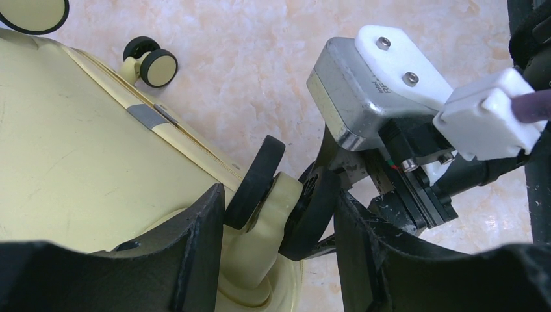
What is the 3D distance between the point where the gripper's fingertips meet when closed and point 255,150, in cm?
22.8

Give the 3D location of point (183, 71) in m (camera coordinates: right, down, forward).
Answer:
(-0.141, -0.123, 0.409)

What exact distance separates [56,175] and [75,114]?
5.5 centimetres

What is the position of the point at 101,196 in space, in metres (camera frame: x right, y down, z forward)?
(-0.119, 0.027, 0.184)

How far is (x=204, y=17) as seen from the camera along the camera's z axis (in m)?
0.41

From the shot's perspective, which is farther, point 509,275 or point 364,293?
point 364,293

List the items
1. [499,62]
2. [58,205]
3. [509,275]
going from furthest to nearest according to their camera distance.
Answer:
[499,62]
[58,205]
[509,275]

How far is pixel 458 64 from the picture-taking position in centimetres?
32.9

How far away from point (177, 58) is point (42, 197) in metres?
0.29

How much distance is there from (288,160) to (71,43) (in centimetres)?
41.6

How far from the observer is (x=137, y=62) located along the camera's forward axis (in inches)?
14.75

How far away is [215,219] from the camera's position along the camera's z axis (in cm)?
11.0

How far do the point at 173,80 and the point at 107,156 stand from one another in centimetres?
24.0

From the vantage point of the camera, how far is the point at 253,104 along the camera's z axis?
0.38 m

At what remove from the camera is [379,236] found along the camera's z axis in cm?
8.2

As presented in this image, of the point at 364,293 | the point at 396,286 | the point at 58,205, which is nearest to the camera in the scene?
the point at 396,286

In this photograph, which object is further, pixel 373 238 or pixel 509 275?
pixel 373 238

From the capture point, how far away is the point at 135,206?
185mm

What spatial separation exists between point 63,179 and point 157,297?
17.2 centimetres

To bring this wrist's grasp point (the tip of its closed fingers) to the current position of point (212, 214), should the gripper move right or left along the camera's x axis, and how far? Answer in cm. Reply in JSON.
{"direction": "left", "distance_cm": 2.6}

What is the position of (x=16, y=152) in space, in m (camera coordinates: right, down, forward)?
(-0.176, -0.002, 0.186)

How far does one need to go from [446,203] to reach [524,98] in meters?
0.07

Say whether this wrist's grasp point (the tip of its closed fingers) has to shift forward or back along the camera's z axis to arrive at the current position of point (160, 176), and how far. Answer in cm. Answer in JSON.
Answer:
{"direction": "forward", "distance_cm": 5.2}

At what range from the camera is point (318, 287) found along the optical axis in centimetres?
33.8

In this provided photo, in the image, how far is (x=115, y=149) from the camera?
20.6cm

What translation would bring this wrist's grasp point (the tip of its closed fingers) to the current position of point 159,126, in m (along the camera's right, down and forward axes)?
(-0.100, -0.044, 0.084)

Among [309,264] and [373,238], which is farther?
[309,264]
